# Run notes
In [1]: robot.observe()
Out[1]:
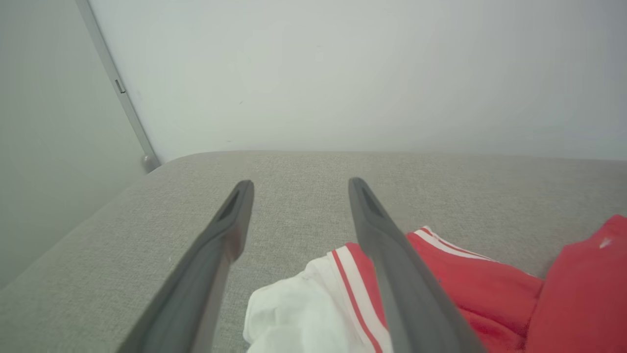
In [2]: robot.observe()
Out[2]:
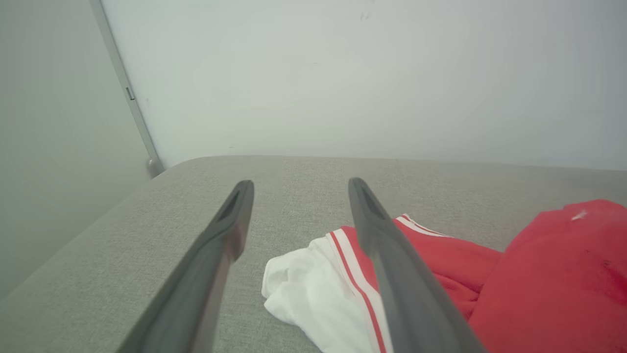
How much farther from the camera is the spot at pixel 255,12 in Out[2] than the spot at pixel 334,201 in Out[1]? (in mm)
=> 254 millimetres
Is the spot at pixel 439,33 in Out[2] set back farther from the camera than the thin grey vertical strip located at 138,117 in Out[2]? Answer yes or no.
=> no
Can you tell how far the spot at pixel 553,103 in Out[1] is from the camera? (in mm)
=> 475 millimetres
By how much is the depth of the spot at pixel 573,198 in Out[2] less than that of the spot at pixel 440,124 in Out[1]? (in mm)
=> 225 millimetres
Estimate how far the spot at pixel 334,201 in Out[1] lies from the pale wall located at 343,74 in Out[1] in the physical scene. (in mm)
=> 349 millimetres
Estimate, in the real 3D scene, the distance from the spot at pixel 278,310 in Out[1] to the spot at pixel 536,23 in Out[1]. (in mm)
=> 628 millimetres
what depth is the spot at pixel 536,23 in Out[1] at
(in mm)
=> 417 millimetres
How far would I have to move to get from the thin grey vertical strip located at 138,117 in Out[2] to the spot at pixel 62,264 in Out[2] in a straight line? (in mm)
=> 580 millimetres
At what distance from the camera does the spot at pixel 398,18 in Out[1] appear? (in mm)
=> 458 millimetres
